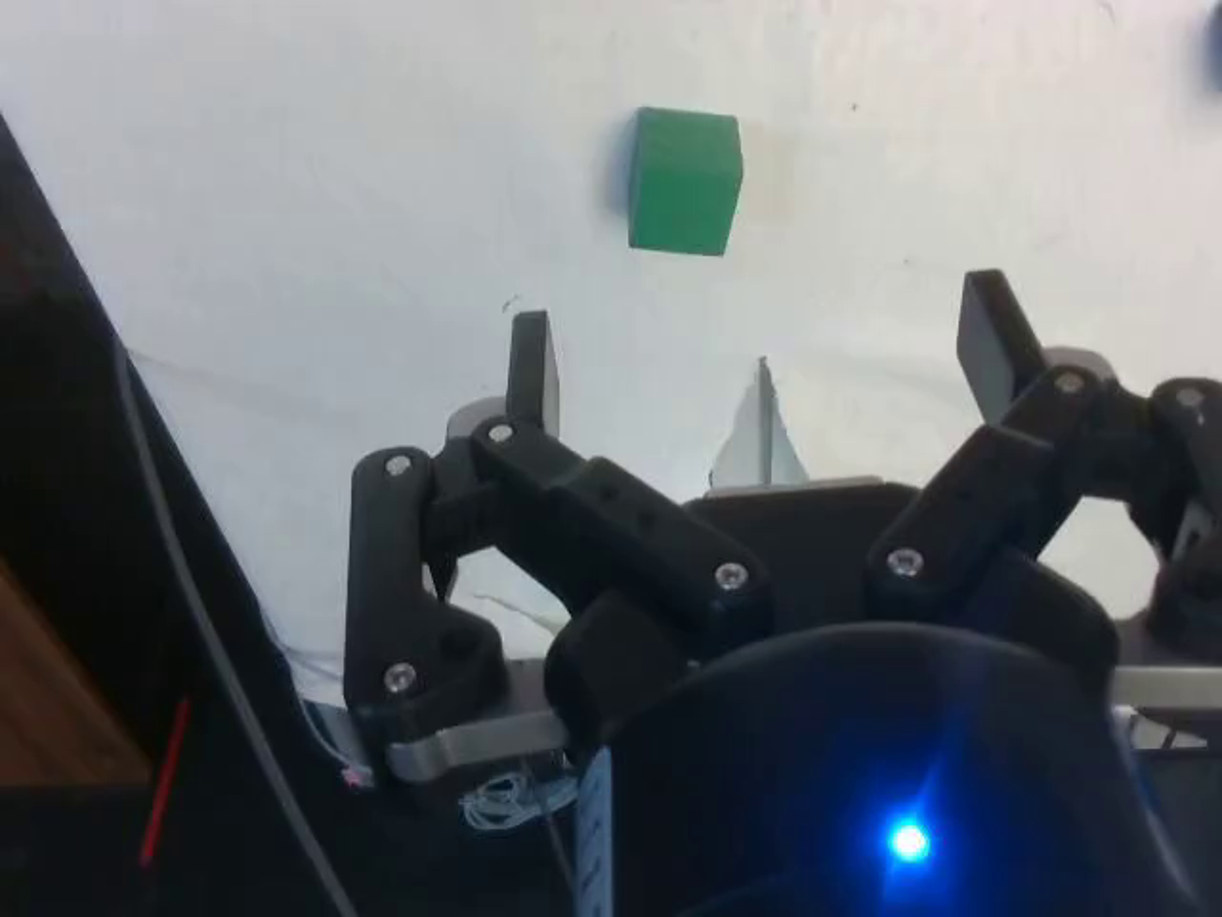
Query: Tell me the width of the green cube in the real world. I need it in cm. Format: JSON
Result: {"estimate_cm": 5.1}
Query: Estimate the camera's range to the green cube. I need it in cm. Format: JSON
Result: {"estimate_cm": 54.9}
